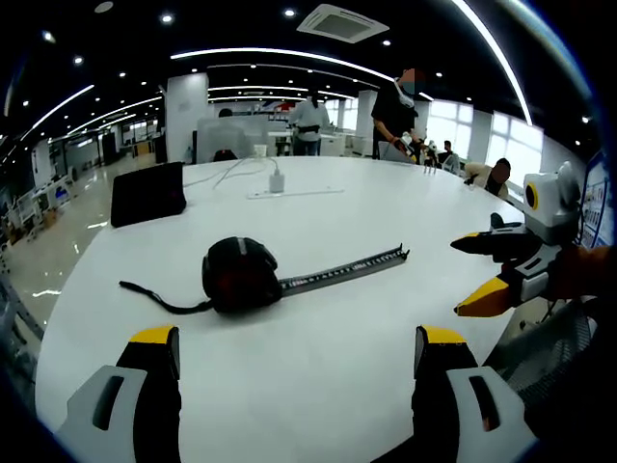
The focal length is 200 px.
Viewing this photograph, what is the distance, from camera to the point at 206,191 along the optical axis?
595 mm

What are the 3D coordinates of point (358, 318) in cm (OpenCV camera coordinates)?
(7.0, 10.5, 23.8)

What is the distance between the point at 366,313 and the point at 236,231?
28.7cm

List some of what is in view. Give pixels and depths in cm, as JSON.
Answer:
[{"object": "case", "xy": [240, 274], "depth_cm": 20.1}]

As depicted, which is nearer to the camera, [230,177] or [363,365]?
[363,365]

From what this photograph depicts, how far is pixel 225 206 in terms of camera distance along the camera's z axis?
1.633ft

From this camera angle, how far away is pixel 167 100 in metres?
3.297

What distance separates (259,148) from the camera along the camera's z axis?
0.963 meters

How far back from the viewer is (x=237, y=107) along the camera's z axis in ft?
17.369

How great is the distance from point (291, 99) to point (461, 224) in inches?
259.97

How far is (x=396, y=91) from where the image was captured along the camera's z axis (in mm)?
1205

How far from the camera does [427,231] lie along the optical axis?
45.5cm

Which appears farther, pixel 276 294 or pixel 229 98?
pixel 229 98

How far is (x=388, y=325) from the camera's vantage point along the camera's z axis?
0.742ft

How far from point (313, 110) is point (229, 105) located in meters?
4.150

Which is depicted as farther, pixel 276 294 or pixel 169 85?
pixel 169 85

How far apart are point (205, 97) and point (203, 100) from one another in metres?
0.098

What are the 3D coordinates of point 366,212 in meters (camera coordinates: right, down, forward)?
(0.167, -0.060, 0.514)
